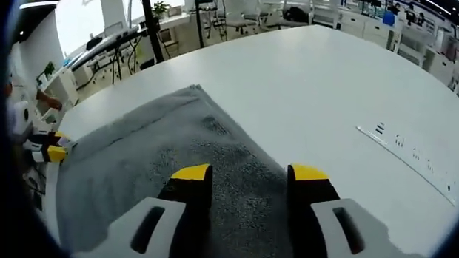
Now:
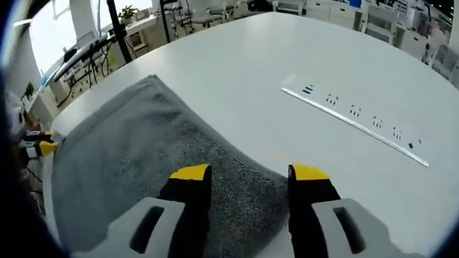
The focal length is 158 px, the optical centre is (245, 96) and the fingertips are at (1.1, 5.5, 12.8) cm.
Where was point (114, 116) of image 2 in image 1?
[143, 133]
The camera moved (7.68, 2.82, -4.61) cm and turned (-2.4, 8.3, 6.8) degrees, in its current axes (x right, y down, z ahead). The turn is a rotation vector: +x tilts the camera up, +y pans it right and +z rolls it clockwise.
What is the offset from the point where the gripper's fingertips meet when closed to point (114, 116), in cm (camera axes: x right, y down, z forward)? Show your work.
In image 1: (143, 133)
Lens distortion: too large to triangulate
Estimated depth ≈ 21.5 cm
Right of the camera ≈ -24.3 cm
Down from the camera ≈ 3.7 cm
From the fingertips = (right, down, depth) − fingertips = (-24.3, 3.7, 21.5) − (1.1, 5.5, 12.8) = (-25.4, -1.8, 8.7) cm
Between the fingers? no
